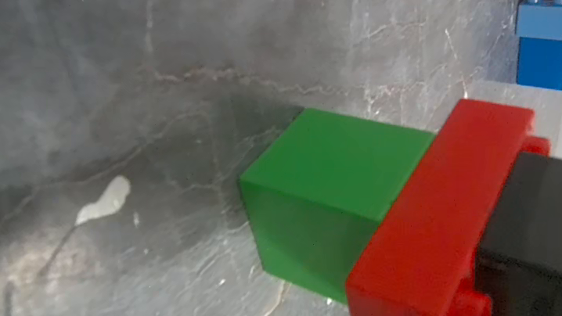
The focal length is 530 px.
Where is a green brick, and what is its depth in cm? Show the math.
Location: (318, 188)
Edge pixels: (274, 274), (357, 118)
Size in the image = √((357 − 274)² + (274 − 118)²) = 177 px
Actual size ≈ 4.4 cm
Distance = focal length × actual size ÷ size in the image = 530 × 4.4 ÷ 177 = 13.2 cm
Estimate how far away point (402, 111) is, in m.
0.206
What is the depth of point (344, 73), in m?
0.161
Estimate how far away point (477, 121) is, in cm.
12.5
